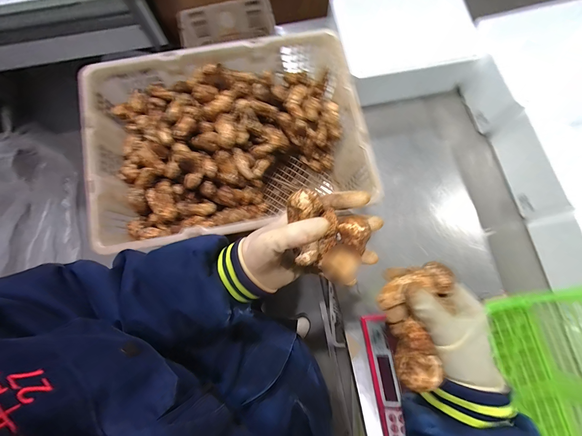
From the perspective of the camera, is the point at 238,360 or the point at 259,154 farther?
the point at 259,154

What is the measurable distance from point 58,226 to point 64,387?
1564 mm

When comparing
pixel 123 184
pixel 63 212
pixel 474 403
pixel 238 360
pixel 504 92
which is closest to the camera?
pixel 474 403

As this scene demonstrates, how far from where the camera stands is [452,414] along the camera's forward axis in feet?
0.74

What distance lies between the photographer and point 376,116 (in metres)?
0.69

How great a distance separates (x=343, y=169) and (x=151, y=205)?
0.40 metres

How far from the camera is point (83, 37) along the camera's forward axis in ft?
4.36

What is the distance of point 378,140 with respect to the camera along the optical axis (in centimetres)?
62.5

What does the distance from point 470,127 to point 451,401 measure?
670 millimetres

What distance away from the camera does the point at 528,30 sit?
0.57m

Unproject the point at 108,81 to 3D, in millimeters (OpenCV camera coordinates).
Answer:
(-367, -275, 501)

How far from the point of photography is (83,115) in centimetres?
46.7

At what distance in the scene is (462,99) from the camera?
654 mm

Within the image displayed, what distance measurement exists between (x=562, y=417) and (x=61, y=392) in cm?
68.7

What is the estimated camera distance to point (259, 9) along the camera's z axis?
147.0 centimetres

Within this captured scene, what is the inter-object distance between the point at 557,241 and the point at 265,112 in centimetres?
66.1

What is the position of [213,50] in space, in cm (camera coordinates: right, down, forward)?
(-14.8, -32.1, 47.5)

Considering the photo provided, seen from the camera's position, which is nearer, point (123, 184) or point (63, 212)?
point (123, 184)

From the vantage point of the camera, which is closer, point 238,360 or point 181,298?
point 181,298

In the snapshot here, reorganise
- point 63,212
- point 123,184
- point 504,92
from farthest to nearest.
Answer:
point 63,212
point 504,92
point 123,184

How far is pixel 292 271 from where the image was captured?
0.29 metres

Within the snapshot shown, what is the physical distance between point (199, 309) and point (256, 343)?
18.1 cm

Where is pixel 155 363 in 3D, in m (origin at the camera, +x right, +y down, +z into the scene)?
(-0.109, 0.117, 0.201)
